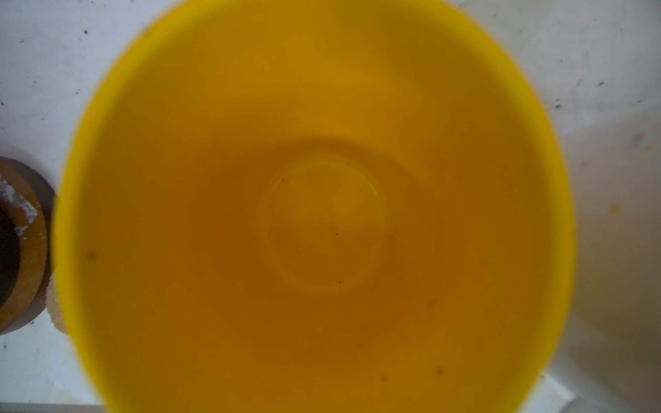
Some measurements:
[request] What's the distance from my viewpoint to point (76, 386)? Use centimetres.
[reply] It's 15 centimetres away.
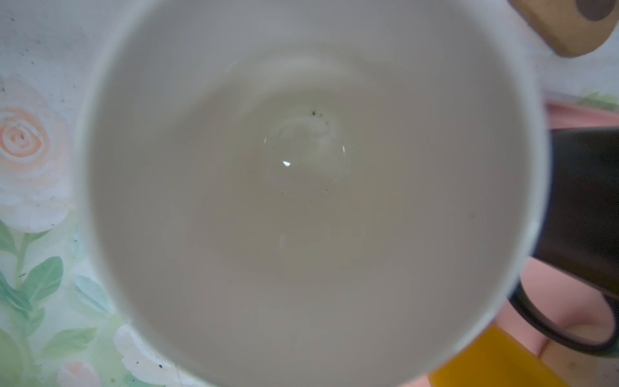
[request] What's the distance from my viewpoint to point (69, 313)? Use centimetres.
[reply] It's 17 centimetres away.
